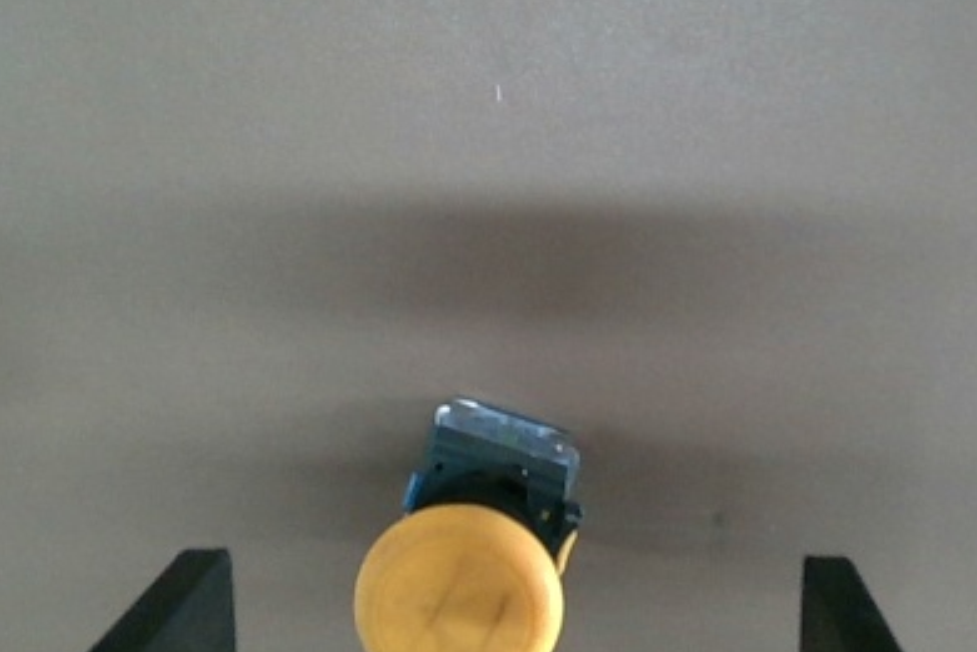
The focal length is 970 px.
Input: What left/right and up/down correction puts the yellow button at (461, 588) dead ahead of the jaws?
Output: You'd go 13 mm to the left and 8 mm down.
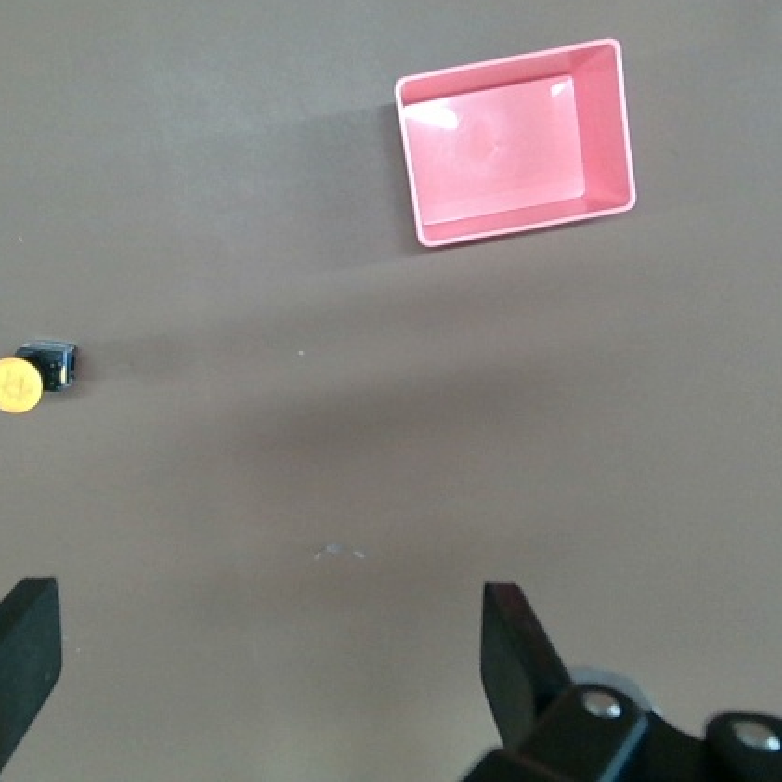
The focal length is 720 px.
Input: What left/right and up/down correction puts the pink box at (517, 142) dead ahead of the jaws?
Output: You'd go 154 mm to the right and 161 mm up.
